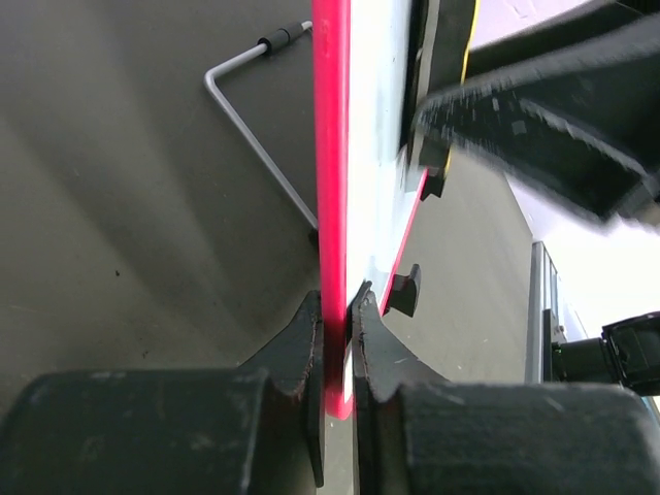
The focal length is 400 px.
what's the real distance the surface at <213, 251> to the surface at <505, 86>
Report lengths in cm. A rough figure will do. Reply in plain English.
Looks like 13 centimeters.

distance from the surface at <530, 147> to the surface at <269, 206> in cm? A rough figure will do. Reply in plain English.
roughly 12 centimeters

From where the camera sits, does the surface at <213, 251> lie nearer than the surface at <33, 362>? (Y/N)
N

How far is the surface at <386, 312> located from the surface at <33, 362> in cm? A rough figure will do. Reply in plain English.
About 18 centimeters, straight-line.

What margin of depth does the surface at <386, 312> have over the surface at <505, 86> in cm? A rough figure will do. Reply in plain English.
Depth difference is 12 centimeters.

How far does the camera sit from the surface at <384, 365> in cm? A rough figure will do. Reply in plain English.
It's roughly 8 centimeters from the lens.

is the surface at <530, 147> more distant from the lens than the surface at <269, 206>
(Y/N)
N

